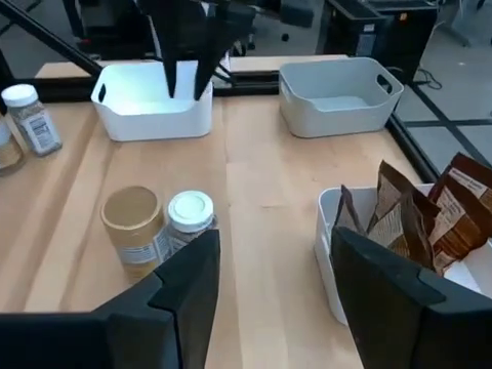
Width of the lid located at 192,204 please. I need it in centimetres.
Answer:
4.4 centimetres
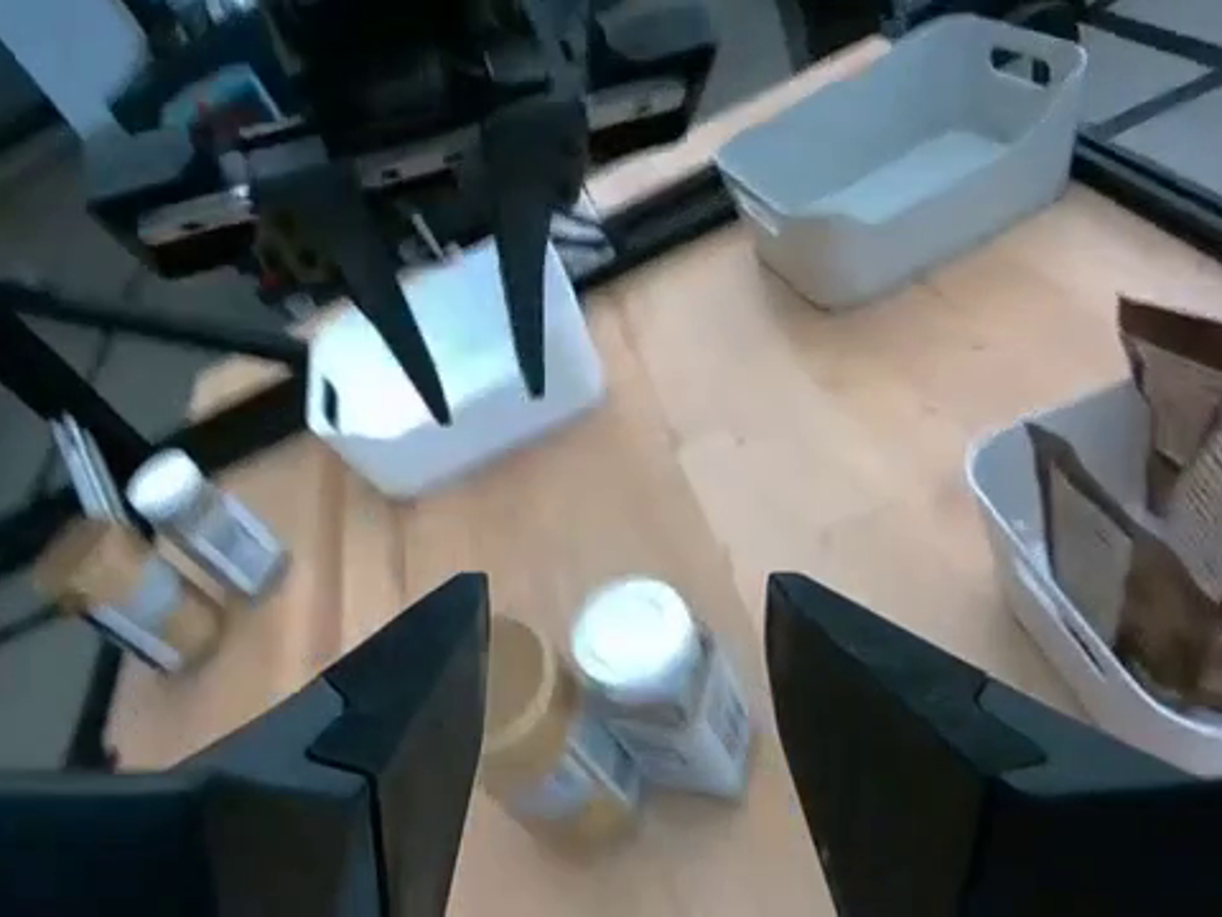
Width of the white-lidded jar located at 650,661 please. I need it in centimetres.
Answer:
5.1 centimetres
